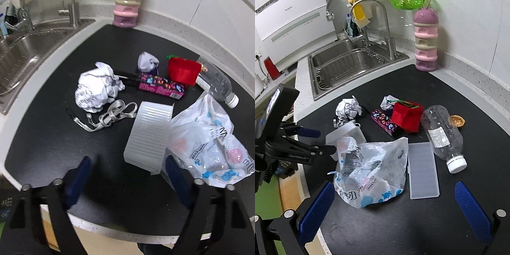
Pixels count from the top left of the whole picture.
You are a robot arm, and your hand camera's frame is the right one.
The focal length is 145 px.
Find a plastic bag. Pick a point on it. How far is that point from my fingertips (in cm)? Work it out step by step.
Where the fingertips would meet: pixel (396, 182), depth ~ 12.9 cm
Plastic bag: pixel (374, 171), depth ~ 21.6 cm
Forward = object depth - fingertip depth = 21.6 - 12.9 = 8.7 cm
Right of the fingertips ~ -3.3 cm
Down from the fingertips ~ 0.7 cm
Distance = sqrt(forward**2 + right**2 + down**2) = sqrt(8.7**2 + (-3.3)**2 + 0.7**2) = 9.3 cm
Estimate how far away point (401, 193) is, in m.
0.240
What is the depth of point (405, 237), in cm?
19.7
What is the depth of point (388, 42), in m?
0.461
